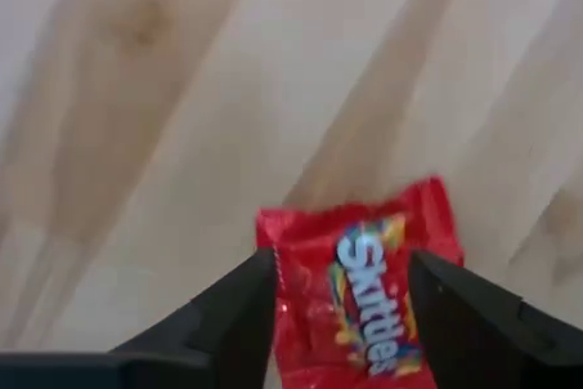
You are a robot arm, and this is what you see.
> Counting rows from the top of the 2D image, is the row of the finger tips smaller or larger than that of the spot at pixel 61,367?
smaller
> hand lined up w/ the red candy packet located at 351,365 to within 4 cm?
no
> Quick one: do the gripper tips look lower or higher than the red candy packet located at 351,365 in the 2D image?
higher
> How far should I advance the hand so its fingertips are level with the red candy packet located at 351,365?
23 mm
